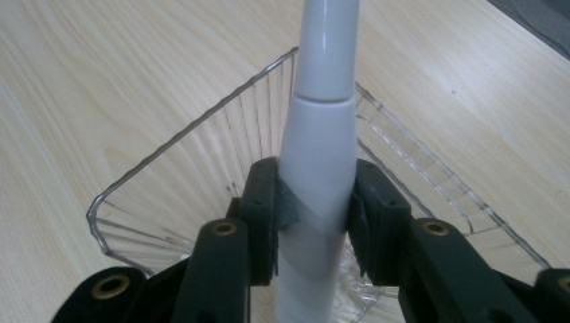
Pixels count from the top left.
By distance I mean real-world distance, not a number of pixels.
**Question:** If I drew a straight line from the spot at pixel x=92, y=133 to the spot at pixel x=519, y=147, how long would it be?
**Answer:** 32.0 cm

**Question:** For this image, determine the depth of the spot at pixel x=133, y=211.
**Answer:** 18.8 cm

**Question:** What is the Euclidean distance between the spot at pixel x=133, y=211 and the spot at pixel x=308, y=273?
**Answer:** 13.7 cm

